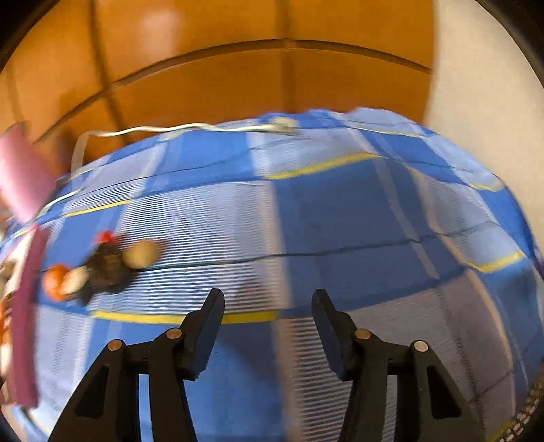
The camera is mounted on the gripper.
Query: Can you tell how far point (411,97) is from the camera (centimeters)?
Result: 33.9cm
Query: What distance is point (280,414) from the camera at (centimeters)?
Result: 8.6cm
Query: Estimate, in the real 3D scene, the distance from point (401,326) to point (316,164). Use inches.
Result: 7.2in
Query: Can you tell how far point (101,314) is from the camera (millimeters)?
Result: 130mm
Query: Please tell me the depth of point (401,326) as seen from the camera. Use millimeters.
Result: 113mm
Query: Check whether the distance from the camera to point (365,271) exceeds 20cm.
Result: no
